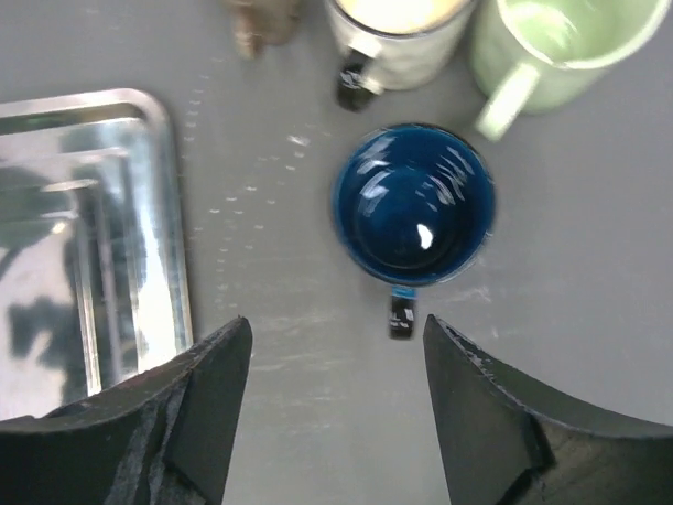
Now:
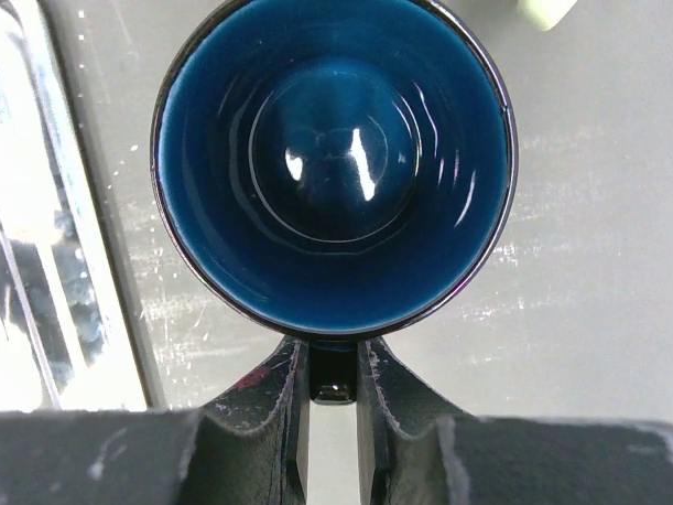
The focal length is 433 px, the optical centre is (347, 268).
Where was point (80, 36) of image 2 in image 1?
[186, 138]
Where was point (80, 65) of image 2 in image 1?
[182, 156]
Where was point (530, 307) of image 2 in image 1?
[501, 336]
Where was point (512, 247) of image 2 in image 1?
[486, 289]
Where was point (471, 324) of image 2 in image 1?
hidden
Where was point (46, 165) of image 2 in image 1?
[150, 222]
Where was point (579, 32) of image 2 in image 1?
[522, 144]
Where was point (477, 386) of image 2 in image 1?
hidden
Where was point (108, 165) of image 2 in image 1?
[194, 223]
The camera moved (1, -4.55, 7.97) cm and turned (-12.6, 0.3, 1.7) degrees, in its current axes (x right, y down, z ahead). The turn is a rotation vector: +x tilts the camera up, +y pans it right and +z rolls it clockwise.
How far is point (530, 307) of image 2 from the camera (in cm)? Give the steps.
Same point in image 1: (501, 336)
Lens distortion: small
With the camera's turn undone = (501, 336) rotated by (12.6, -0.3, -1.7) degrees = (498, 236)
Parallax in y = 236 - 307 = -71 px
Pixels from centre = 236 - 268 = -32 px
Depth = (focal length · move down - pixels from centre · move ahead) / parallax = (433 · (-4.55) - (-32) · 7.97) / (-71) = (-1970.15 - (-255.04)) / (-71) = -1715.11 / (-71) = 24.2 cm
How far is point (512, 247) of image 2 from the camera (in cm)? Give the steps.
Same point in image 1: (486, 289)
Lens distortion: small
With the camera's turn undone = (486, 289) rotated by (12.6, -0.3, -1.7) degrees = (485, 189)
Parallax in y = 189 - 247 = -58 px
Pixels from centre = 189 - 268 = -79 px
Depth = (focal length · move down - pixels from centre · move ahead) / parallax = (433 · (-4.55) - (-79) · 7.97) / (-58) = (-1970.15 - (-629.63)) / (-58) = -1340.52 / (-58) = 23.1 cm
